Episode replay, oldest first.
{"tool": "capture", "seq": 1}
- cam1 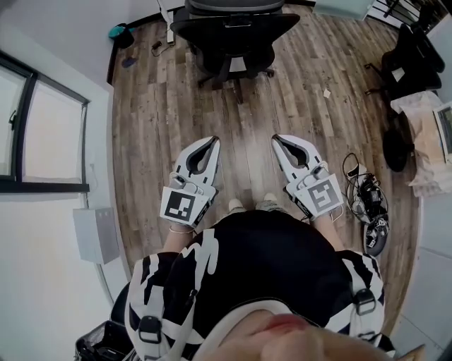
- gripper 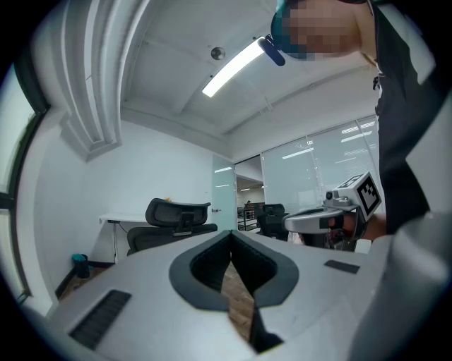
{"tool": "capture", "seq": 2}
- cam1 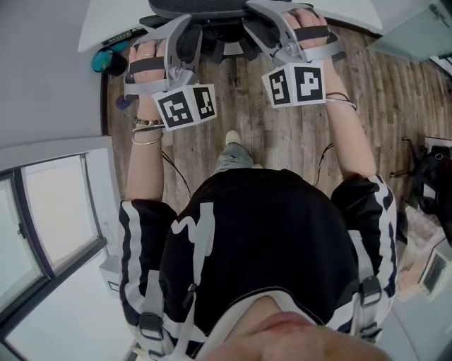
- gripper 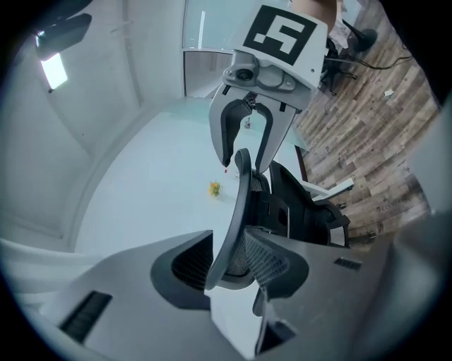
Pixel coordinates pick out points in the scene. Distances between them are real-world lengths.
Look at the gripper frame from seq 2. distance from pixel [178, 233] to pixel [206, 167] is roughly 2 ft
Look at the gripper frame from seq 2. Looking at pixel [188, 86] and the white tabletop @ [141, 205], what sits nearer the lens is the white tabletop @ [141, 205].
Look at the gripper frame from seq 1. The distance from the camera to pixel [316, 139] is 6 ft.
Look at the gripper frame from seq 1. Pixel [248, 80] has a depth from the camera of 6 ft.
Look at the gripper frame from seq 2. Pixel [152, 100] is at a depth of 6 ft.
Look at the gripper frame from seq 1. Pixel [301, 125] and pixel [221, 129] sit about 7 ft from each other.
